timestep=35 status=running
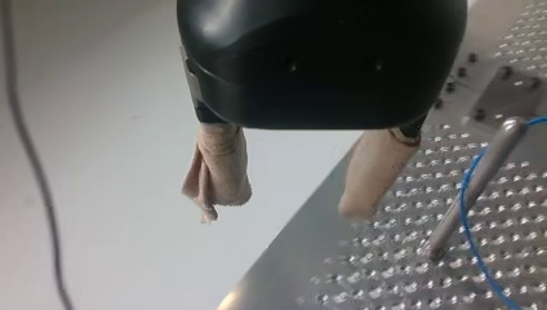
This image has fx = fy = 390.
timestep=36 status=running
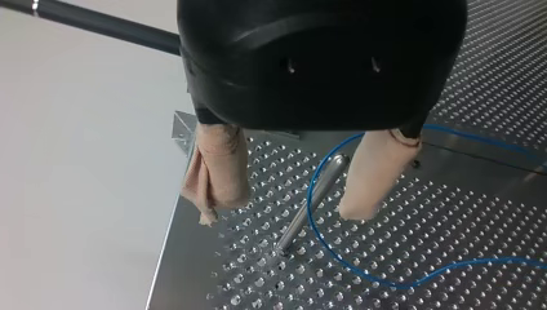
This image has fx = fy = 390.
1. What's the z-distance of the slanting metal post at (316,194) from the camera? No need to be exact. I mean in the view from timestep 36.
31 centimeters.
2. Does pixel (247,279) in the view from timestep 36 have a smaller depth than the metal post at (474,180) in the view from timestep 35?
No.
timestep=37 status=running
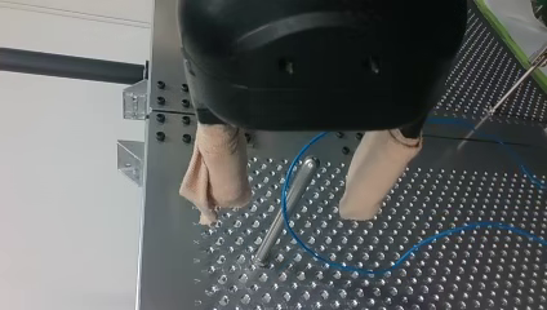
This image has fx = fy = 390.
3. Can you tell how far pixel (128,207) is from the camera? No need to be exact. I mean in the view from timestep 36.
39 centimeters.
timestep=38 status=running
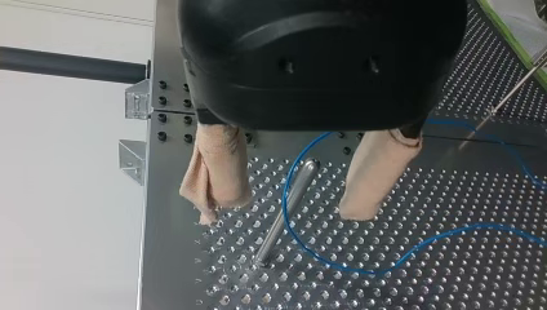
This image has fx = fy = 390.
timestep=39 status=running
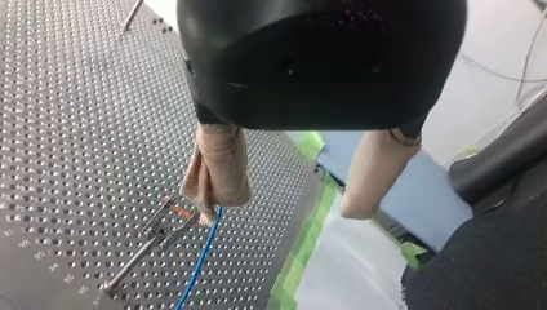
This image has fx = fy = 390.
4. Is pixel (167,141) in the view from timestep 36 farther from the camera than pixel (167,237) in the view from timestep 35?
No.
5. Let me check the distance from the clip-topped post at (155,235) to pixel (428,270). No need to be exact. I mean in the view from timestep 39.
74 centimeters.
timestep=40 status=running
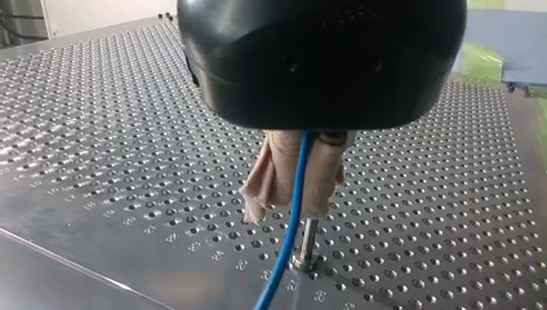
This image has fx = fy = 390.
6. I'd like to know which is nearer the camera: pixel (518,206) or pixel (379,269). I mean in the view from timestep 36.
Pixel (379,269).
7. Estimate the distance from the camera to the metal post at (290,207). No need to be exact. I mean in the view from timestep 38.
32 centimeters.
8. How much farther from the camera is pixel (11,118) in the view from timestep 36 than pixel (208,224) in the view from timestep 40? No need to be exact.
12 centimeters.
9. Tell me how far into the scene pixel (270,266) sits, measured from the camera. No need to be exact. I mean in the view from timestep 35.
33 centimeters.
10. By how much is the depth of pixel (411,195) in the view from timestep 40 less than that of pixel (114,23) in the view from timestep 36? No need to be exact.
18 centimeters.
